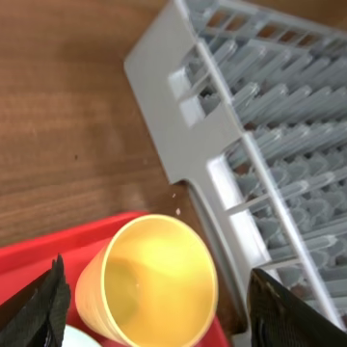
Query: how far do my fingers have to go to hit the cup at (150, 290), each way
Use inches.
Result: Left: 0.2 in; down: 4.2 in; forward: 3.9 in
